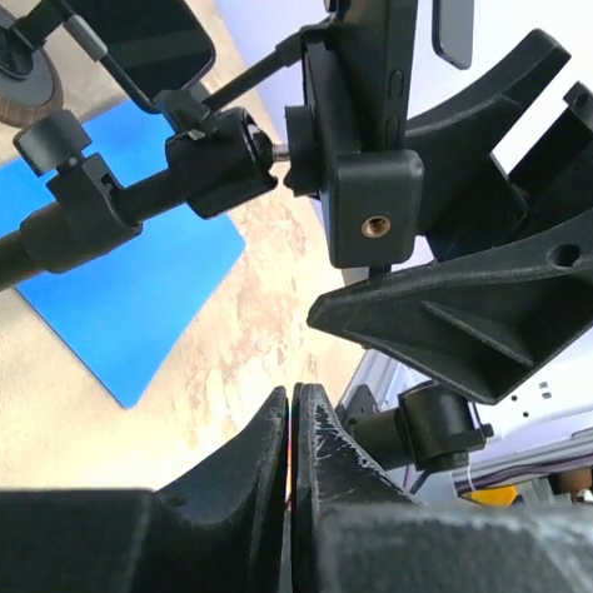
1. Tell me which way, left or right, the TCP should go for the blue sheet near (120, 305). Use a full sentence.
To reach the blue sheet, the hand has to go left.
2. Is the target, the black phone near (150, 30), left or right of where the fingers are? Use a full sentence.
The lateral correction needed for the black phone near (150, 30) is to the left.
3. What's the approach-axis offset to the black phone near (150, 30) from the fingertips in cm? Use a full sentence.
Measured along the approach axis, the fingertips are short of the black phone near (150, 30) by 27.7 cm.
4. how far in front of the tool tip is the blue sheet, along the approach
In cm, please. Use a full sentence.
The approach depth from the fingertips to the blue sheet is about 16.6 cm.
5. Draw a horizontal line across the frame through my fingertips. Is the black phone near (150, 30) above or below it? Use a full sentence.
The black phone near (150, 30) appears above the fingertips in the frame.
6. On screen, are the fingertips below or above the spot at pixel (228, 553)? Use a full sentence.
The fingertips appear above the spot at pixel (228, 553) in the image.
